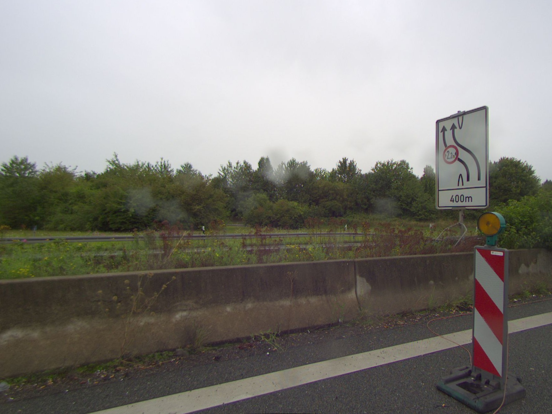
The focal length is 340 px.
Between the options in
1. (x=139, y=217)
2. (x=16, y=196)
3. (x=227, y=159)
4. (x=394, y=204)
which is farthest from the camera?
(x=227, y=159)

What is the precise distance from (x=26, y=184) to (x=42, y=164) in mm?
5419

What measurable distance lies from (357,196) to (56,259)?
5926cm

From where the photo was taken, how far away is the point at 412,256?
5.26m

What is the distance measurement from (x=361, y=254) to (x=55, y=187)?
39765mm

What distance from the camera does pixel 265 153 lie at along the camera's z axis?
67.8 metres

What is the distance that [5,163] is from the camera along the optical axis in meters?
35.4

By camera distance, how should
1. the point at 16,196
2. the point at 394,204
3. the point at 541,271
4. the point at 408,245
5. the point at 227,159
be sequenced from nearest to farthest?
1. the point at 408,245
2. the point at 541,271
3. the point at 16,196
4. the point at 394,204
5. the point at 227,159

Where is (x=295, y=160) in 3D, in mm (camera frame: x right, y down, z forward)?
(3603, -8325, 62860)

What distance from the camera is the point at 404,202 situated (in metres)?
60.0

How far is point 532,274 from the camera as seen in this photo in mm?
6613

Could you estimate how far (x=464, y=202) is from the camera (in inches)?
282

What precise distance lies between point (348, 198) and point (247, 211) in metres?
26.0

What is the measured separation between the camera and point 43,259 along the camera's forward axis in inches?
151

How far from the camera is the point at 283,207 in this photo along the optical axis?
40.1 meters

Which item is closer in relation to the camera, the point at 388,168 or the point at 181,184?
the point at 181,184

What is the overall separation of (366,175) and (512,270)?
189 ft

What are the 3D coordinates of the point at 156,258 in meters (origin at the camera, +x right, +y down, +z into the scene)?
(-1.51, 0.63, 4.36)

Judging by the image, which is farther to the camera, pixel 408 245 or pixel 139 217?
pixel 139 217

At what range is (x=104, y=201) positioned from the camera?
31.6 meters

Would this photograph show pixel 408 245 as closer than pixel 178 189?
Yes

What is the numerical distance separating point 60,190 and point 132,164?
7.56 m

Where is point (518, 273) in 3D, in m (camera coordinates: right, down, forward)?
(4.73, 1.24, 6.45)
